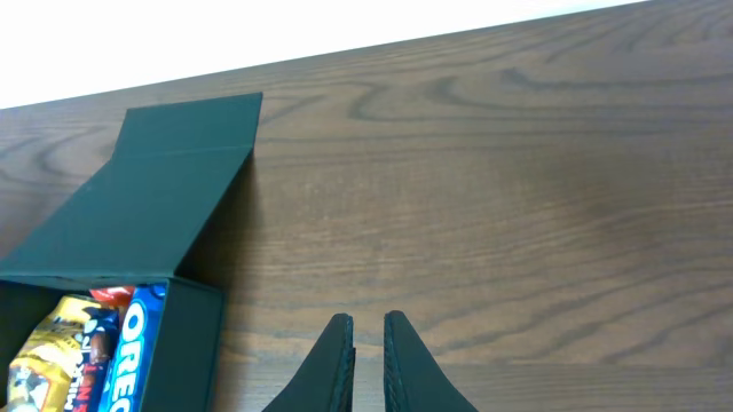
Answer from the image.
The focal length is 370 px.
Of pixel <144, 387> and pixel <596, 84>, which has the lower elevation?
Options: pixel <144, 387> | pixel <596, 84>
pixel <596, 84>
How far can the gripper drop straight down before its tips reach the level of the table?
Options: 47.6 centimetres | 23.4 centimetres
23.4 centimetres
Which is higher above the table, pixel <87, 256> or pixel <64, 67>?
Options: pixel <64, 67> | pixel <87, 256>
pixel <87, 256>
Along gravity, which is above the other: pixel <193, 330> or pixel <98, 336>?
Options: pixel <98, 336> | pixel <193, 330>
pixel <98, 336>
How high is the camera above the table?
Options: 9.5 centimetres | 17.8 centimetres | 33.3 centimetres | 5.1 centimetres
33.3 centimetres
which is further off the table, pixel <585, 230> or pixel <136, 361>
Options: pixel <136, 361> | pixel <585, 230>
pixel <136, 361>
